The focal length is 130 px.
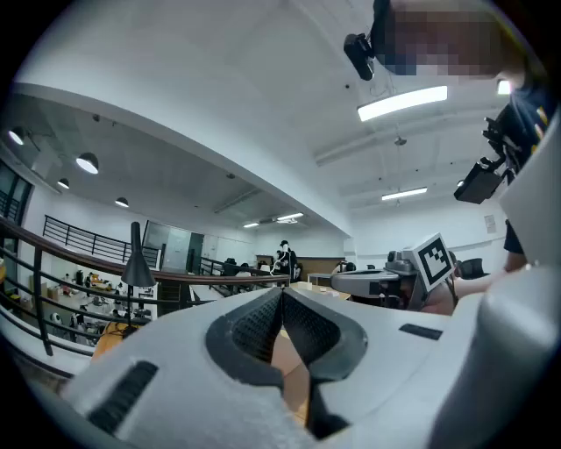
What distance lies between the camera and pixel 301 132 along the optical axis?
2.325 m

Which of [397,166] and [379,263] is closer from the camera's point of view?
[397,166]

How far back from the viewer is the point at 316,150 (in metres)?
2.704

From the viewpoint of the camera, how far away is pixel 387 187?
318.6 centimetres

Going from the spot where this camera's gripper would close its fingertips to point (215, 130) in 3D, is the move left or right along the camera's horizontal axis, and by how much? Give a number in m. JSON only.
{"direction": "left", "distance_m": 0.684}

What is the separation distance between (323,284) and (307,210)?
3695mm

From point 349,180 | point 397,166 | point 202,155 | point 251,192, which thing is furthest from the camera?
point 251,192

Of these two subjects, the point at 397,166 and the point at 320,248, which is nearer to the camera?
the point at 397,166

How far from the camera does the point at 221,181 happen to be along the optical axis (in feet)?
13.275

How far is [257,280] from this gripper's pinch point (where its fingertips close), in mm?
1422

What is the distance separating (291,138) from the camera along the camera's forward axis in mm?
2290

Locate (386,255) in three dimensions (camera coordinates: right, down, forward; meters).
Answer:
(3.510, 1.043, 3.576)

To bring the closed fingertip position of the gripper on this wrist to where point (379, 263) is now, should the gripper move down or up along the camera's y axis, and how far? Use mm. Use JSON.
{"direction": "down", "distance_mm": 1260}

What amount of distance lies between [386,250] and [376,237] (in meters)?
0.553

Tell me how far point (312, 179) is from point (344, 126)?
123.4 cm

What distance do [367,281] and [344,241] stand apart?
5.097m

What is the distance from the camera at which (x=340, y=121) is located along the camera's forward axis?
6.388 feet

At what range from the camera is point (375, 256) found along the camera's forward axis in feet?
12.509

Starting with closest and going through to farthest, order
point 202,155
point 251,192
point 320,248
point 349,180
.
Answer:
point 202,155 → point 349,180 → point 251,192 → point 320,248

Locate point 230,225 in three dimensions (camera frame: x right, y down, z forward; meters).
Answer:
(-2.664, 0.106, 6.952)

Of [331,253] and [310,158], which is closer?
[310,158]

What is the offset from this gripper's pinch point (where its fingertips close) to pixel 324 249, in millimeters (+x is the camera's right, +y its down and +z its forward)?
(1870, 1001, 5098)

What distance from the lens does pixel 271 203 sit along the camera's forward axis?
5.158m

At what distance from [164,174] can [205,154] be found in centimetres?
419.9

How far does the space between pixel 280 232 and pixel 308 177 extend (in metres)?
4.670

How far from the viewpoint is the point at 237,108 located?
4.620ft

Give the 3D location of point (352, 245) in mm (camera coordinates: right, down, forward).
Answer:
(2680, 773, 4405)
